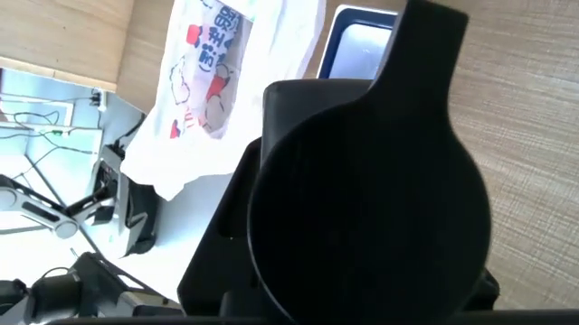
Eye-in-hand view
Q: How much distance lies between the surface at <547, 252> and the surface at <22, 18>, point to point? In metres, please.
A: About 0.807 m
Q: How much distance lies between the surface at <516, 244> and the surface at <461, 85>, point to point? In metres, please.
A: About 0.143 m
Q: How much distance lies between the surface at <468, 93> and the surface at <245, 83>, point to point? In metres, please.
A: About 0.216 m
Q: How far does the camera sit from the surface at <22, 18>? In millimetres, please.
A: About 519 mm
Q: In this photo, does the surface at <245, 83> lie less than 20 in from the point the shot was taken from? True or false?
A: True
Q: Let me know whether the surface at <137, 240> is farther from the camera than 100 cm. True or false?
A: True
